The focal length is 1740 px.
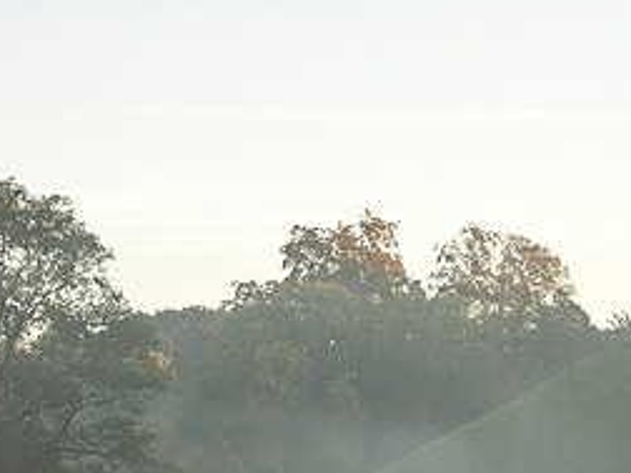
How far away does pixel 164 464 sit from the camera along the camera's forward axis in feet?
176

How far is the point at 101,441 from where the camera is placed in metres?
52.3

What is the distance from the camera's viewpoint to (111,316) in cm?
5312

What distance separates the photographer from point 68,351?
52506mm

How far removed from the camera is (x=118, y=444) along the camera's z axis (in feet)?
171

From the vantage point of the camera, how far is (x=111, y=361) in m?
51.8

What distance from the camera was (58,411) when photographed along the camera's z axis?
53.5 metres

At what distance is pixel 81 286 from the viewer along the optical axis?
2116 inches
